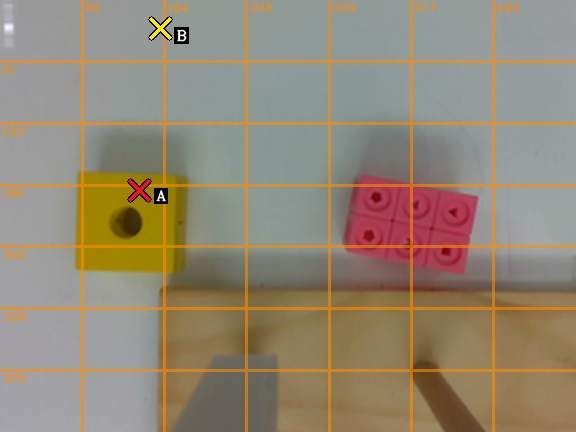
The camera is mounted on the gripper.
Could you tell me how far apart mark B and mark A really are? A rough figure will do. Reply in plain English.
The direct distance between mark B and mark A works out to 9 centimeters.

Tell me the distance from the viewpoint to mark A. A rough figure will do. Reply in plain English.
The distance between the lens and mark A is 33 centimeters.

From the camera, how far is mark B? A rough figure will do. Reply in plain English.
The depth of mark B is 36 centimeters.

